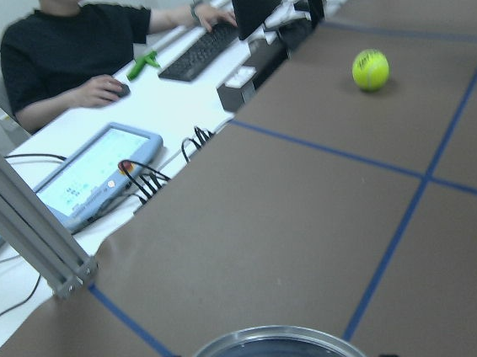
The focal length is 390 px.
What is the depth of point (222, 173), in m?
0.663
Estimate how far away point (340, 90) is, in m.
0.738
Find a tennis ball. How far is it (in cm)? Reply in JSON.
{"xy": [371, 66], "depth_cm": 69.0}
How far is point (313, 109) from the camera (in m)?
0.719
